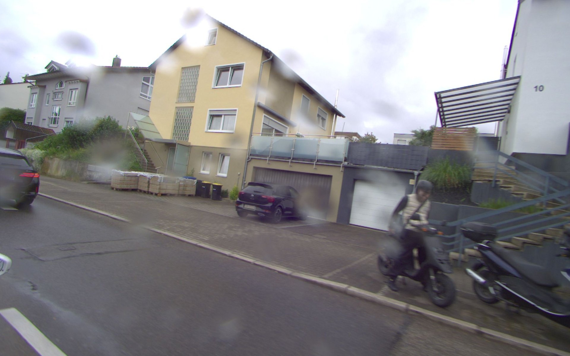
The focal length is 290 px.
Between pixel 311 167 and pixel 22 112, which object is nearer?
pixel 311 167

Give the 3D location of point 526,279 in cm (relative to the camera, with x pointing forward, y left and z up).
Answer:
(409, -335, -126)

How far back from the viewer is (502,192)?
8.67 m

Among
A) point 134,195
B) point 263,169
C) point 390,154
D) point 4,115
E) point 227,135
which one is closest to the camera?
point 390,154

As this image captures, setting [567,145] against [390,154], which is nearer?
[567,145]

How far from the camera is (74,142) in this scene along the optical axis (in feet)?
65.5

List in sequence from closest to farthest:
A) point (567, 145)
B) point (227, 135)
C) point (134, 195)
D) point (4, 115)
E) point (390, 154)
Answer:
point (567, 145) → point (390, 154) → point (134, 195) → point (227, 135) → point (4, 115)

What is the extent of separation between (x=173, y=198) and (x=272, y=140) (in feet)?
19.8

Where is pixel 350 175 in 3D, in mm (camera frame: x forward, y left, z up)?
(13870, -3051, 472)

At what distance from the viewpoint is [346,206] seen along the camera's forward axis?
13858mm

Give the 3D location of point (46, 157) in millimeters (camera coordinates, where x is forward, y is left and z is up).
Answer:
(20003, 16386, 1909)

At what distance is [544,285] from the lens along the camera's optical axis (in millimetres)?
3850

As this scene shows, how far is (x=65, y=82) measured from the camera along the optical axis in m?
31.0

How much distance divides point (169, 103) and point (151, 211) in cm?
1343

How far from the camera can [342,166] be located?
14.0 meters

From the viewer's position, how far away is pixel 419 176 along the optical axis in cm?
1226

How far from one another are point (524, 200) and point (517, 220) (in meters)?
1.92

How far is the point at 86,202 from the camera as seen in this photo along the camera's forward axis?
406 inches

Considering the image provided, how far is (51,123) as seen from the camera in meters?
32.0

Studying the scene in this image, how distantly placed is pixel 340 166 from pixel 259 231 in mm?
6567

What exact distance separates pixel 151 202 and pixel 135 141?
42.6 ft

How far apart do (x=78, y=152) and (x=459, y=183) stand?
2068 centimetres
